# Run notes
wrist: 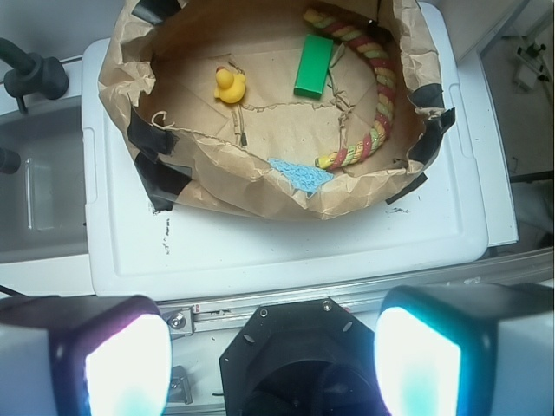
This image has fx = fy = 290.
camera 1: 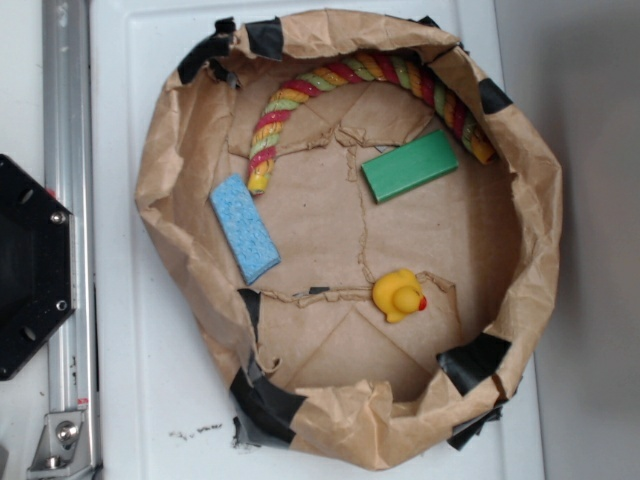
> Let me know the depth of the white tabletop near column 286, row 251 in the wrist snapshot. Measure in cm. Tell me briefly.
It's about 28.6 centimeters away.
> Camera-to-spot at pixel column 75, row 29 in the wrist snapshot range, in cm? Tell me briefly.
29.9 centimeters, roughly.
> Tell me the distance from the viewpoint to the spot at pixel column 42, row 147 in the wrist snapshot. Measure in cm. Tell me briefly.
Depth: 30.8 centimeters.
